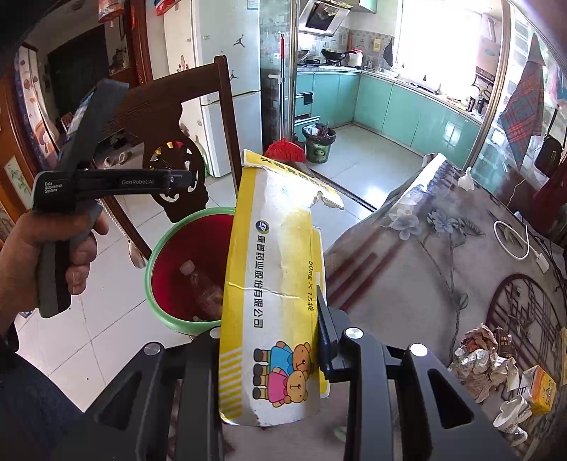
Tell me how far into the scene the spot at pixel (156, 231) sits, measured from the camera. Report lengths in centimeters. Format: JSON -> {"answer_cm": 127.6}
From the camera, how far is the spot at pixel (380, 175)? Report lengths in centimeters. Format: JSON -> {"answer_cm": 171.2}
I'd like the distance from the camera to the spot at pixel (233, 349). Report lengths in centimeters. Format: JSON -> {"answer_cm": 6.8}
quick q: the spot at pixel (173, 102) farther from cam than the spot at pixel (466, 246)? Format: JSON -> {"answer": true}
